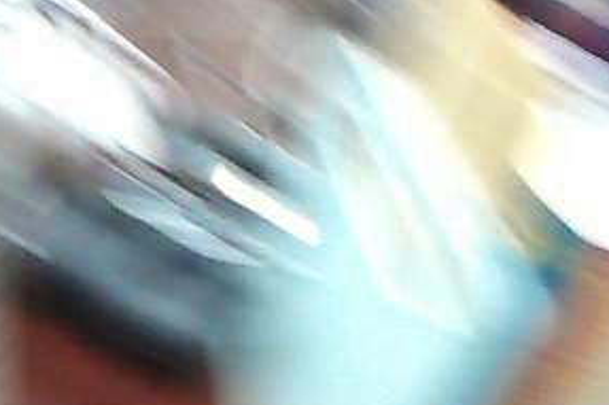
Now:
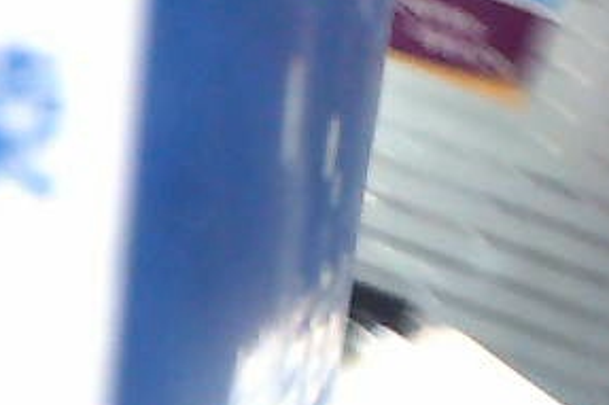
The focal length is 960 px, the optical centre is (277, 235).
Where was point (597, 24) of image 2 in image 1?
out of view
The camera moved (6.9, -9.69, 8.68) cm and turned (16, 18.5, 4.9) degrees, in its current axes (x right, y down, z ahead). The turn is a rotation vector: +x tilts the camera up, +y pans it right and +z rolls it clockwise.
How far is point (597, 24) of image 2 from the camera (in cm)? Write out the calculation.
Same point in image 1: out of view, so can't triangulate
Estimated depth ~ 181.3 cm
